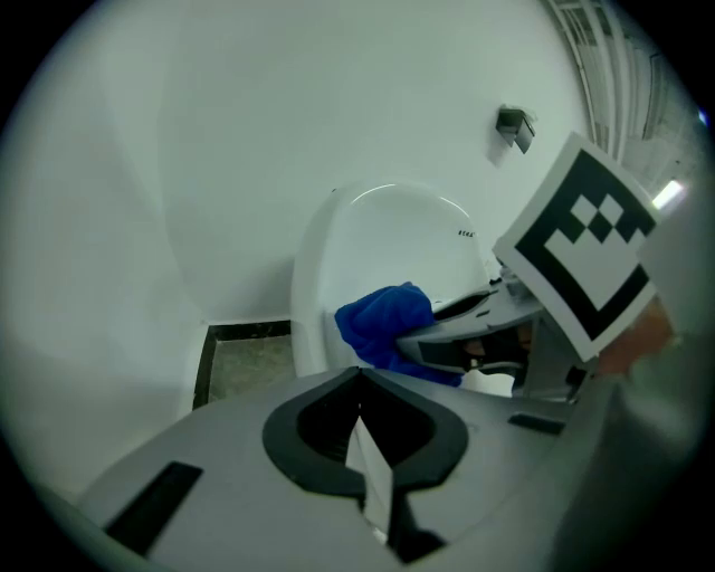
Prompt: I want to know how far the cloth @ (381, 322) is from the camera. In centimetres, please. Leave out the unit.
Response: 14.5

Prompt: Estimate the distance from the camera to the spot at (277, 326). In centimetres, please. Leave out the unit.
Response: 62.4

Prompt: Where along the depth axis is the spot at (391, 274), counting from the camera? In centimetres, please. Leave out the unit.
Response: 25.0

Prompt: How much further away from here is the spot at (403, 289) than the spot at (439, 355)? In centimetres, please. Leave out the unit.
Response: 5.1

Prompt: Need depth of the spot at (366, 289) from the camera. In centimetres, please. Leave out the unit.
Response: 22.6

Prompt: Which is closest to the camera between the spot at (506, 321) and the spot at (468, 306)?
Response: spot at (506, 321)

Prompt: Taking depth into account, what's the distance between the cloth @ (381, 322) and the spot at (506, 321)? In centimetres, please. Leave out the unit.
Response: 9.5

